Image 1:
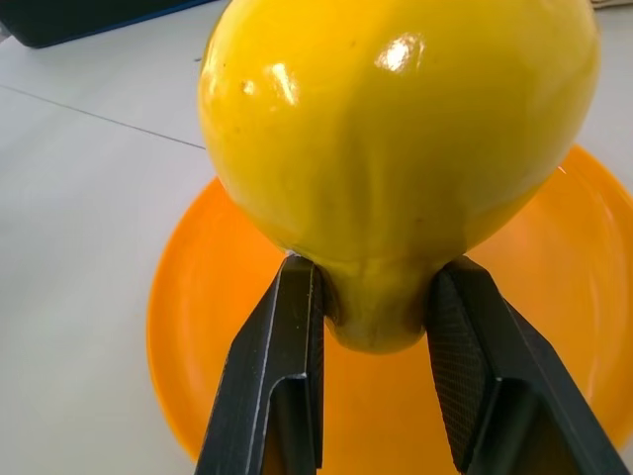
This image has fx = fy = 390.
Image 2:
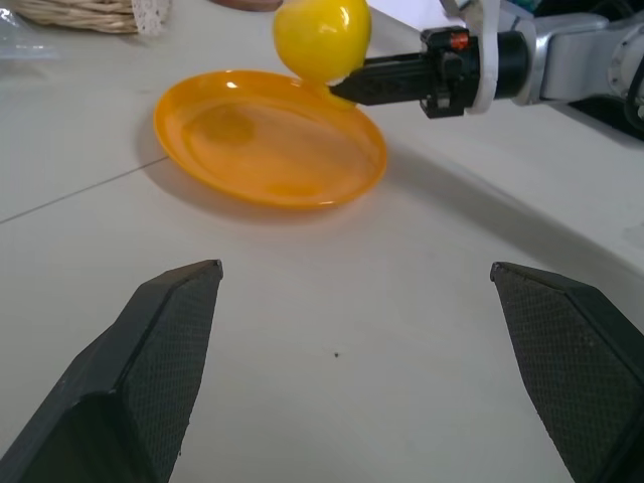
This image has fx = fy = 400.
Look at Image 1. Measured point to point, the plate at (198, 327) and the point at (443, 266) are 132 mm apart.
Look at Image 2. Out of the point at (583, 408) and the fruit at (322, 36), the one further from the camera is the fruit at (322, 36).
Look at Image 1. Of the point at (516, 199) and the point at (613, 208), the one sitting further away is the point at (613, 208).
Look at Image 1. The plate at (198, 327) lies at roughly 176 mm from the camera.
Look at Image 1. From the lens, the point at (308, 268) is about 74 mm away.
